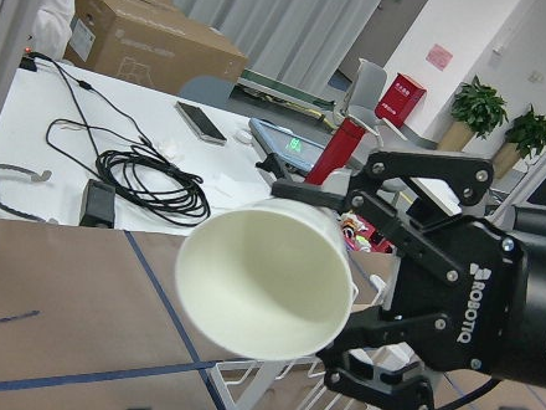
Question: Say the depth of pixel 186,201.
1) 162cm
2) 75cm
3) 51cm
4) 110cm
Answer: 4)

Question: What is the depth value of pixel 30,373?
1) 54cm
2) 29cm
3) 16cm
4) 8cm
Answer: 1)

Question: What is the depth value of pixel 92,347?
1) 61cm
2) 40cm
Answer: 1)

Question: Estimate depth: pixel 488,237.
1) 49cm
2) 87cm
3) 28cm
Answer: 3)

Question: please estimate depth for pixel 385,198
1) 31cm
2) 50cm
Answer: 1)

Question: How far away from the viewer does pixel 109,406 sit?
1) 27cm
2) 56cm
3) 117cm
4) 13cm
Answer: 2)

